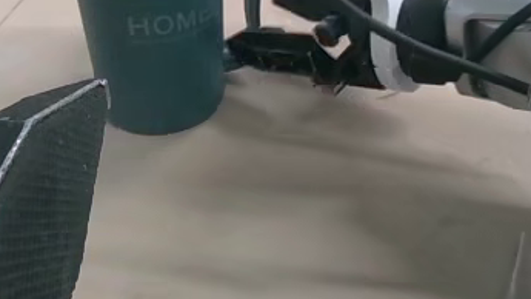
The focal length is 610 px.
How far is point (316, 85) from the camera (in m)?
0.343
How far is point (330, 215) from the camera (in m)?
0.289
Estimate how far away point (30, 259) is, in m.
0.070
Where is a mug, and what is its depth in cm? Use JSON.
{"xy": [148, 48], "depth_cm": 30.0}
